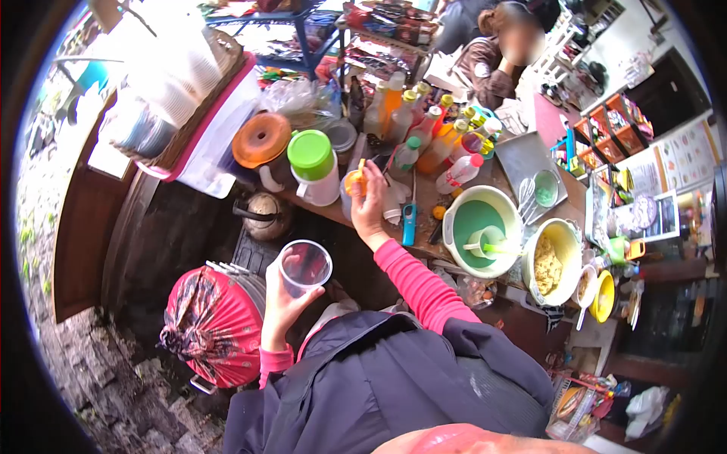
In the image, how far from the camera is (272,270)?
378 millimetres

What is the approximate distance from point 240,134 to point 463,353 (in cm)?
56.9

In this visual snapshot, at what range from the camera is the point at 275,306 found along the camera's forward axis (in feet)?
1.151

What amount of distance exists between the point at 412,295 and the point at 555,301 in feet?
1.981

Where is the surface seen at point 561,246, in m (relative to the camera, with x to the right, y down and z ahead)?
(0.721, 0.103, 0.680)

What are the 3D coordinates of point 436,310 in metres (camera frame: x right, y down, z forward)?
(0.112, 0.162, 0.384)

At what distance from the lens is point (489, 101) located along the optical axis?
713 mm

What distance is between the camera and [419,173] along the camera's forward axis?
712 millimetres

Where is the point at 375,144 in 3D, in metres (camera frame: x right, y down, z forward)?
(0.004, -0.223, 0.668)

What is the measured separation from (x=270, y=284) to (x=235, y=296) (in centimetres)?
25.1

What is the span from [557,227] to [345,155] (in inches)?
31.03

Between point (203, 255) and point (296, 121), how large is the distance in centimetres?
95.4

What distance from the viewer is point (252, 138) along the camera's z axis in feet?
1.456

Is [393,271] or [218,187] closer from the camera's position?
[393,271]

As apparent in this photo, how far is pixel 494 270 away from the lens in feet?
2.007

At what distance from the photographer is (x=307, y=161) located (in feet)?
1.347

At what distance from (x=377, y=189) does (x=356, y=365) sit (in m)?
0.327

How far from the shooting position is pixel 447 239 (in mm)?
600

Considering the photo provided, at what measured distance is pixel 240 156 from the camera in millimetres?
431
